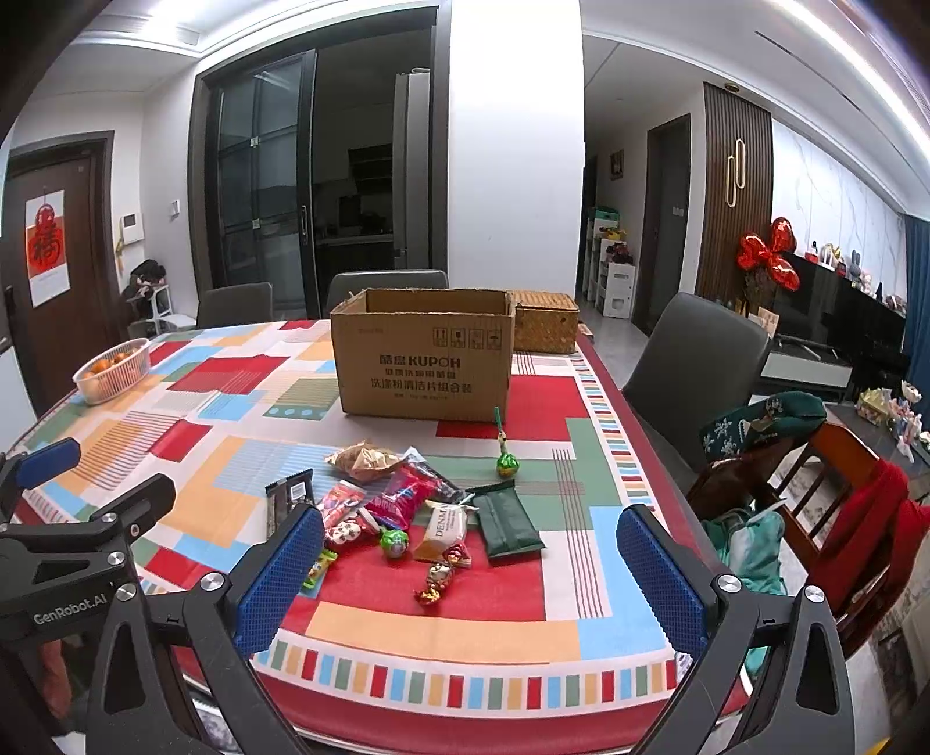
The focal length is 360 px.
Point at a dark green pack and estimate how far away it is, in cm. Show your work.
Location: (504, 520)
Edges: (480, 529), (527, 513)
Span in the image = √((527 − 480)² + (529 − 513)²) = 50 px
Actual span ≈ 4.7 cm
Depth = focal length × actual span / span in the image = 360 × 4.7 / 50 = 33.8 cm
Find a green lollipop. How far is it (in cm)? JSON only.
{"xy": [507, 461], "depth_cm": 38.1}
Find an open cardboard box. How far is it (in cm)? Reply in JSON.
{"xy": [425, 353], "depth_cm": 43.4}
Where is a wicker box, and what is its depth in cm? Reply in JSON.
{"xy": [547, 328], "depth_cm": 68.8}
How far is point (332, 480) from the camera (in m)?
0.38
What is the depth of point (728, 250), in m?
1.96
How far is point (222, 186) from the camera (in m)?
1.44
